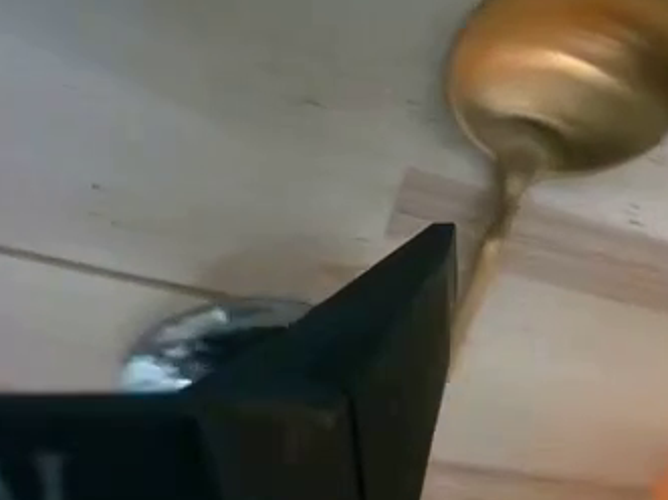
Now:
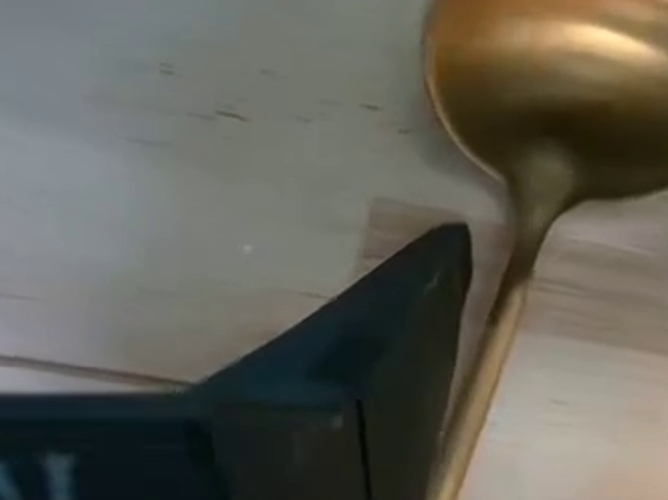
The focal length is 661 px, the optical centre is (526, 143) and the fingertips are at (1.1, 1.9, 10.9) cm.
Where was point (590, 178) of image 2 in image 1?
[554, 160]
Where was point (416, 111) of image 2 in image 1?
[440, 107]
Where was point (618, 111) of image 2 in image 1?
[577, 116]
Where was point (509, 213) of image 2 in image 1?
[497, 183]
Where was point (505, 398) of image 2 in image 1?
[483, 323]
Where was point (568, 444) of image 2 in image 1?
[528, 362]
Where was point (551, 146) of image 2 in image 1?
[529, 136]
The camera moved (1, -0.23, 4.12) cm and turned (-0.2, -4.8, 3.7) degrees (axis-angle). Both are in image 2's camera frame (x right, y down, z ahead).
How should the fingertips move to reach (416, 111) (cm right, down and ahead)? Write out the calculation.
Match in image 1: (440, 107)
Lens distortion: small
Corrected for the turn = (440, 107) rotated by (0.2, 4.8, -3.7) degrees = (494, 109)
Shift in x = 494 − 416 = 78 px
Pixels from centre = 494 − 526 = -32 px
Depth = (focal length × move right − pixels from centre × move ahead) / shift = (661 × 1 − (-32) × 4.12) / 78 = (661 − (-131.84)) / 78 = 792.84 / 78 = 10.2 cm
Right of the camera = (x − centre x) × depth / focal length = (416 − 526) × 10.2 / 661 = -1.7 cm
Down from the camera = (y − centre y) × depth / focal length = (111 − 143) × 10.2 / 661 = -0.5 cm
Offset = (right, down, depth) − fingertips = (-1.7, -0.5, 10.2) − (1.1, 1.9, 10.9) = (-2.8, -2.4, -0.7) cm
Would the fingertips close on that exact spot? no
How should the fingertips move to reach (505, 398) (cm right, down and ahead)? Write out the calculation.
Match in image 1: (483, 323)
Lens distortion: small
Corrected for the turn = (483, 323) rotated by (0.2, 4.8, -3.7) degrees = (550, 321)
Shift in y = 321 − 398 = -77 px
Pixels from centre = 321 − 143 = 178 px
Depth = (focal length × move down − pixels from centre × move ahead) / shift = (661 × (-0.23) − 178 × 4.12) / (-77) = (-152.03 − 733.36) / (-77) = -885.39 / (-77) = 11.5 cm
Right of the camera = (x − centre x) × depth / focal length = (505 − 526) × 11.5 / 661 = -0.4 cm
Down from the camera = (y − centre y) × depth / focal length = (398 − 143) × 11.5 / 661 = 4.4 cm
Offset = (right, down, depth) − fingertips = (-0.4, 4.4, 11.5) − (1.1, 1.9, 10.9) = (-1.5, 2.5, 0.6) cm
Would the fingertips close on that exact spot? no
